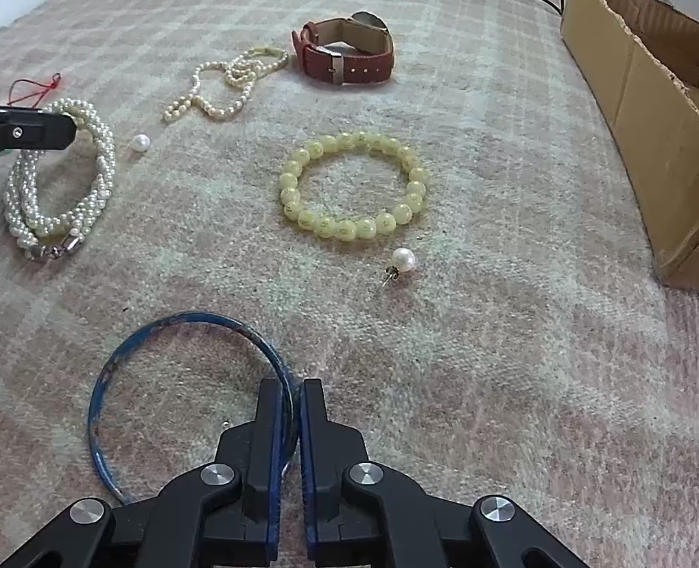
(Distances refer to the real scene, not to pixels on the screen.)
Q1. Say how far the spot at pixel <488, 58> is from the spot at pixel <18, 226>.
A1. Straight line: 0.287 meters.

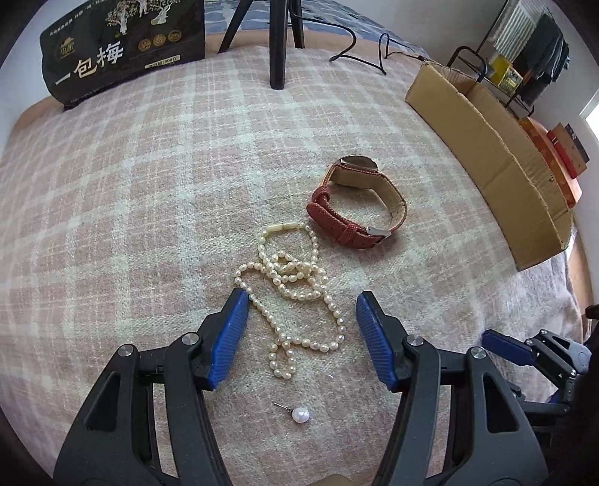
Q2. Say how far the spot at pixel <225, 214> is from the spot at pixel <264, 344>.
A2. Straight line: 0.077 meters.

